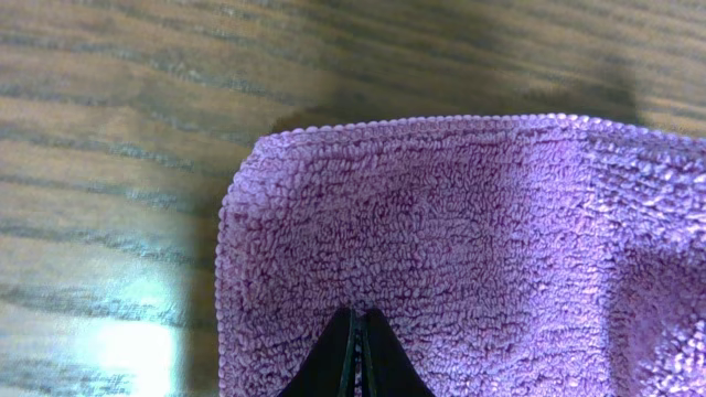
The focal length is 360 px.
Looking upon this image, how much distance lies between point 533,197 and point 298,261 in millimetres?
68

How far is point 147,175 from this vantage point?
0.285 ft

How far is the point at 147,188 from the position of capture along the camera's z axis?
8.7 cm

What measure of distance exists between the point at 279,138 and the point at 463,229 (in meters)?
0.055

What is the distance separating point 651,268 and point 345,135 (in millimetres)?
103

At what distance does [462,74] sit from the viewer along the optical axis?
0.102 m

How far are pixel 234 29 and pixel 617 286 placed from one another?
13.2 cm

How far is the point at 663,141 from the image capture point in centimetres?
10.6

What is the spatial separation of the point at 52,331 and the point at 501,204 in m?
0.118

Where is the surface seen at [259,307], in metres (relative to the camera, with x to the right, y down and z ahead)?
(-0.025, 0.028, 0.091)

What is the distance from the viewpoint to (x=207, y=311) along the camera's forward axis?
3.59 inches

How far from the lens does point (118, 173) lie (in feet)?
0.280

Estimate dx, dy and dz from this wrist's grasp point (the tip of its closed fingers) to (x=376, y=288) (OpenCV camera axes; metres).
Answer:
(0.006, -0.010, 0.001)

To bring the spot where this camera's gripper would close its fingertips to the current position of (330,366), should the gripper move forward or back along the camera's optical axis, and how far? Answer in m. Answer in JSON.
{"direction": "back", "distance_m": 0.032}

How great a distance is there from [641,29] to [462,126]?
73mm

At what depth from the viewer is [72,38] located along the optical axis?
82 millimetres

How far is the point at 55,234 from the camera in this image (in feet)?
0.273

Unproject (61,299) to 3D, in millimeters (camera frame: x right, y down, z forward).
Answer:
(-70, 24, 84)

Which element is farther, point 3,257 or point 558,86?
point 558,86

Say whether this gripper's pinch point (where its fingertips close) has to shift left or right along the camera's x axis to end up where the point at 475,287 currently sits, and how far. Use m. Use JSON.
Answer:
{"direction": "right", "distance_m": 0.035}

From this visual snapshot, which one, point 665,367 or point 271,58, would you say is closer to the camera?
point 271,58

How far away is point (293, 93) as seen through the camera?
9.3 cm

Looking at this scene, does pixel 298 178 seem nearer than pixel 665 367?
Yes

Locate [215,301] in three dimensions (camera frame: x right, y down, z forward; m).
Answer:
(-0.035, 0.026, 0.089)

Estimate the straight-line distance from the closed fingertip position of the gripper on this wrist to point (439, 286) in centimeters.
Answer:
2.6
